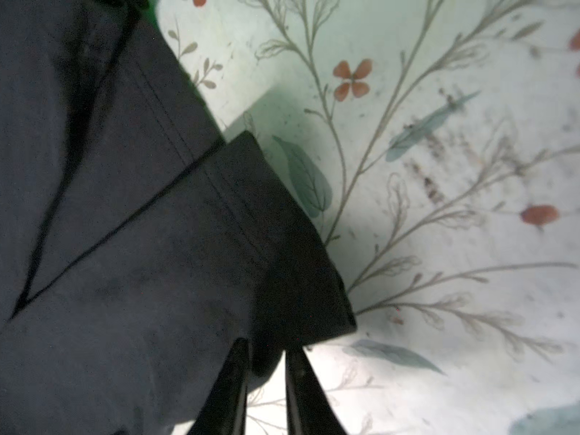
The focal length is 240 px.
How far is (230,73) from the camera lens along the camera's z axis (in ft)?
0.331

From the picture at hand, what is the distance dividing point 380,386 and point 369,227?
6.1 cm

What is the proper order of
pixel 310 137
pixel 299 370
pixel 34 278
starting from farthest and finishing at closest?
pixel 34 278, pixel 310 137, pixel 299 370

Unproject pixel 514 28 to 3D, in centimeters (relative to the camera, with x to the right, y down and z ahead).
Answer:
(6.3, -5.0, 7.4)

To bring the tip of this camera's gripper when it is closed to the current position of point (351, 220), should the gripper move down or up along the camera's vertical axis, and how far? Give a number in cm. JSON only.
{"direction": "up", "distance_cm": 4.7}

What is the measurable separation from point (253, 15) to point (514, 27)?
84 mm

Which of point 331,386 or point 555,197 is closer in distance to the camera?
point 555,197

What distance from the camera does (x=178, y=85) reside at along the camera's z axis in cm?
10.6

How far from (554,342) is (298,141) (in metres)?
0.101

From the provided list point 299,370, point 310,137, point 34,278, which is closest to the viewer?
point 299,370

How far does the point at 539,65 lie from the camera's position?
7.4 cm

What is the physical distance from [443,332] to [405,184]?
51 mm

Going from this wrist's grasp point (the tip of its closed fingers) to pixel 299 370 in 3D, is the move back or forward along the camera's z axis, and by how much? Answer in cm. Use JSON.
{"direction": "back", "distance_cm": 2.0}

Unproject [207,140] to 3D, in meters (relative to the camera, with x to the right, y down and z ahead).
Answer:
(-0.037, -0.032, 0.106)

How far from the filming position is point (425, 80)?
0.268ft

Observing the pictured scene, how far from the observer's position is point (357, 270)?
0.322 ft

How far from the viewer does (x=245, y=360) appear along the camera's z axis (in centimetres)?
8.2

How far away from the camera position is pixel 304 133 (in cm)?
9.6

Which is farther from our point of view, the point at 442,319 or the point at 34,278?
the point at 34,278

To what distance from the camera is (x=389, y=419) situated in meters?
0.104

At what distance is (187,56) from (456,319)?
0.145 meters

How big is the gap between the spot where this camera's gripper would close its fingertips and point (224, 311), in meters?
0.029

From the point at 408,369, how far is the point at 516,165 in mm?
75

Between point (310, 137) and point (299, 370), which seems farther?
point (310, 137)

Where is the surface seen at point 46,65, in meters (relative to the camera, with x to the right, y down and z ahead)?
(-0.124, -0.073, 0.112)

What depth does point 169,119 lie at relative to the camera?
10.9 centimetres

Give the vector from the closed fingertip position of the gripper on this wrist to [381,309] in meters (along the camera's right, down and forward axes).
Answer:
(0.044, -0.015, 0.003)
